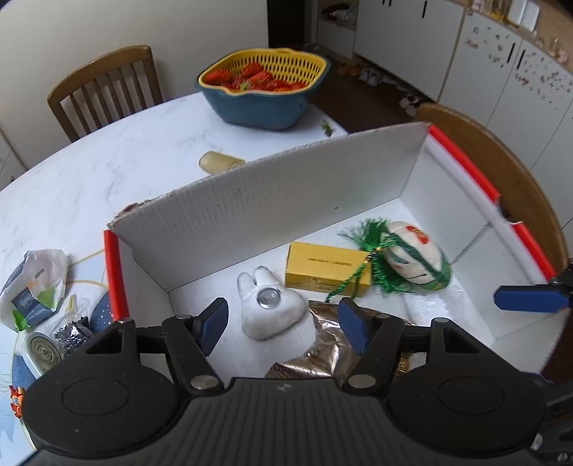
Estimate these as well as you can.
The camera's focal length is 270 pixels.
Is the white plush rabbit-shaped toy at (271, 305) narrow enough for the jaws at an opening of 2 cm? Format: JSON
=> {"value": false}
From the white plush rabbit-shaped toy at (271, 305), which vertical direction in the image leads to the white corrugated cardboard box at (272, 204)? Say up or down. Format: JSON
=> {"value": "up"}
